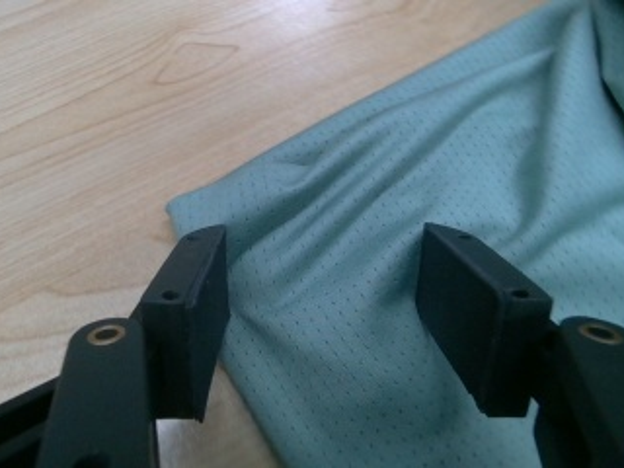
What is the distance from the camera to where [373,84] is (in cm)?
14.3

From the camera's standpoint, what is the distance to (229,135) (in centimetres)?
13.1

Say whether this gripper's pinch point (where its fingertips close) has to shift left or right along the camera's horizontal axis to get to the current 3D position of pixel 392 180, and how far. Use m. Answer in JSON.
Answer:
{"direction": "right", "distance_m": 0.020}

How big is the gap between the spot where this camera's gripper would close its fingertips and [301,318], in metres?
0.03

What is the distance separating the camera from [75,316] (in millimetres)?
105

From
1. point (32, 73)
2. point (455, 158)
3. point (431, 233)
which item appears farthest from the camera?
point (32, 73)

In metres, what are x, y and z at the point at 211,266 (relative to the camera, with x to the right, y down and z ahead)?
(-0.019, 0.006, 0.080)

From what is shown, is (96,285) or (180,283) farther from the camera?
(96,285)

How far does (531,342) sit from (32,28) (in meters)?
0.18

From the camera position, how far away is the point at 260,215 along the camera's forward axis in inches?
3.90

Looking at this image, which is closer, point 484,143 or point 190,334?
point 190,334

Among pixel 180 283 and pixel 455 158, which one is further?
pixel 455 158

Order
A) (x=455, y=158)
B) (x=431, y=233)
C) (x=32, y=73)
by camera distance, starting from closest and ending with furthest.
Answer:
1. (x=431, y=233)
2. (x=455, y=158)
3. (x=32, y=73)

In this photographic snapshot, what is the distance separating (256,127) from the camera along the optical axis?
0.436ft

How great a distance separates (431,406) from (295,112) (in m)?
0.09

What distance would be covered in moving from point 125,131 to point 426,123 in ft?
0.30

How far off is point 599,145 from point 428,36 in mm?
67

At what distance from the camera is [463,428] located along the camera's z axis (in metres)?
0.09

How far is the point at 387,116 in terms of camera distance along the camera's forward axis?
117 mm

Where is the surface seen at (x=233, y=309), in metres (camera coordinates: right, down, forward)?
(-0.018, 0.017, 0.094)

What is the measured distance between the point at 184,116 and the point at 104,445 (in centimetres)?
10.9

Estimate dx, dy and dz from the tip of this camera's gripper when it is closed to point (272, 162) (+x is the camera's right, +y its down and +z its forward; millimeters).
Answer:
(-12, -28, 5)

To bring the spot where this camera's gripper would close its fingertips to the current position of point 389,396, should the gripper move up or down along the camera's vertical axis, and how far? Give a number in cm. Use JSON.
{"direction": "down", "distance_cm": 2.5}

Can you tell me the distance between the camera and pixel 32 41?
0.14 meters

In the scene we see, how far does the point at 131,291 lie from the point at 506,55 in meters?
0.14

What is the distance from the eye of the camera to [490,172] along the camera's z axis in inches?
4.55

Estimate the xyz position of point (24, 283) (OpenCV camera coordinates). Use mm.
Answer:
(-77, 13, 108)
